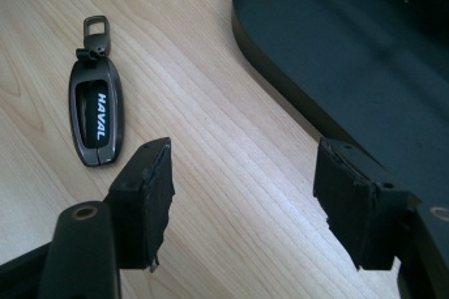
### Does the car key fob measure wider than 2 centimeters across?
Yes.

### Estimate the camera's range to the car key fob.
Roughly 21.8 centimeters.

